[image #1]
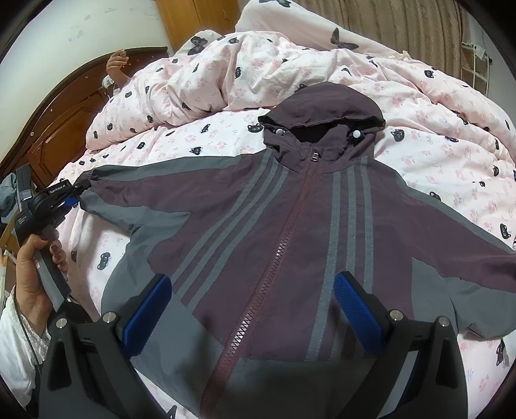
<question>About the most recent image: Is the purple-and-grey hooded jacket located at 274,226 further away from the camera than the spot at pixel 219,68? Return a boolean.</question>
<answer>False</answer>
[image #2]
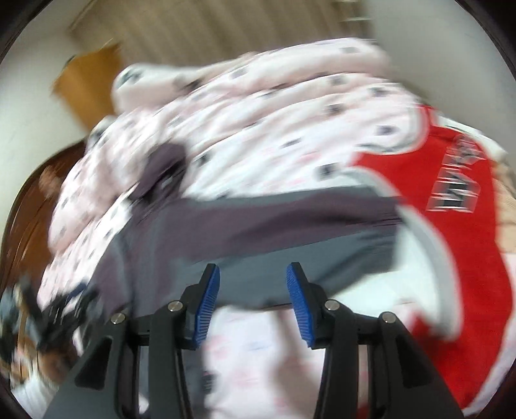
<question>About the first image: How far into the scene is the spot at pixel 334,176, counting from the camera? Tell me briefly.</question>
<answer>23.1 centimeters.</answer>
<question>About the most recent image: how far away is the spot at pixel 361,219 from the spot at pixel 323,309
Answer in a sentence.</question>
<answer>The distance is about 12.6 centimeters.</answer>
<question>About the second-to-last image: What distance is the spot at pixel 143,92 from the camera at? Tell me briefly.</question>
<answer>52.2 centimeters from the camera.</answer>
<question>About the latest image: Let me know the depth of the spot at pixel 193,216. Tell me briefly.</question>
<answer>31.8 centimeters.</answer>
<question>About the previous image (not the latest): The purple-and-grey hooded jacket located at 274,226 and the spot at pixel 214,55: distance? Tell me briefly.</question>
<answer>45.8 centimeters</answer>
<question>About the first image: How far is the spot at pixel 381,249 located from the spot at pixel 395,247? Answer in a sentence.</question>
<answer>It comes to 1.6 centimeters.</answer>
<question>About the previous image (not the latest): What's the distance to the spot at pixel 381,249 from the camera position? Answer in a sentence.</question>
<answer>That's 15.8 centimeters.</answer>
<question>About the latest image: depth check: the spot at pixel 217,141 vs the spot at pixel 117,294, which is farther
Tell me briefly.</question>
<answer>Looks like the spot at pixel 217,141.</answer>
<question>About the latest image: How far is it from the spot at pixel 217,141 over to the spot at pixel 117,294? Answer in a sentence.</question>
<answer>It comes to 37.6 centimeters.</answer>
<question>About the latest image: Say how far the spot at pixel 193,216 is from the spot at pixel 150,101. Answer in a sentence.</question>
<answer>It comes to 74.5 centimeters.</answer>
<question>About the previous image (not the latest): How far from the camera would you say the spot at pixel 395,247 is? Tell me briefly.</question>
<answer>15.4 centimeters from the camera.</answer>
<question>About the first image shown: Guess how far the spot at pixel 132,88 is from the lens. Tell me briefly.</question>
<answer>54.4 centimeters from the camera.</answer>
